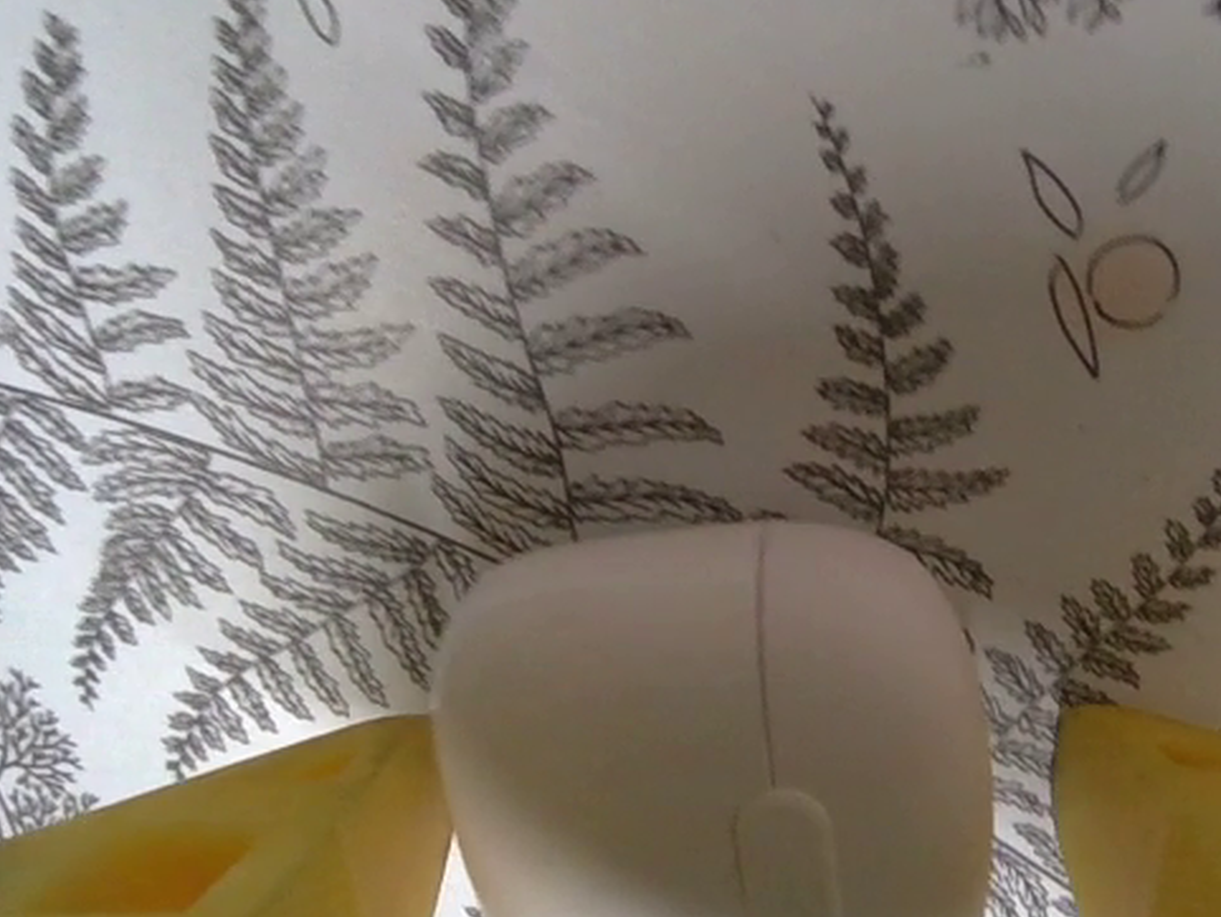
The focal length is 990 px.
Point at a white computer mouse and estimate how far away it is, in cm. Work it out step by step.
Position in the image: (723, 697)
Opposite edges: (439, 754), (989, 754)
Size in the image = 989 − 439 = 550 px
Real size ≈ 4.4 cm
Depth = focal length × real size ÷ size in the image = 990 × 4.4 ÷ 550 = 7.9 cm
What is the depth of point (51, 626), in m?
0.102
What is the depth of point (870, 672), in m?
0.073
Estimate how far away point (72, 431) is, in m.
0.094
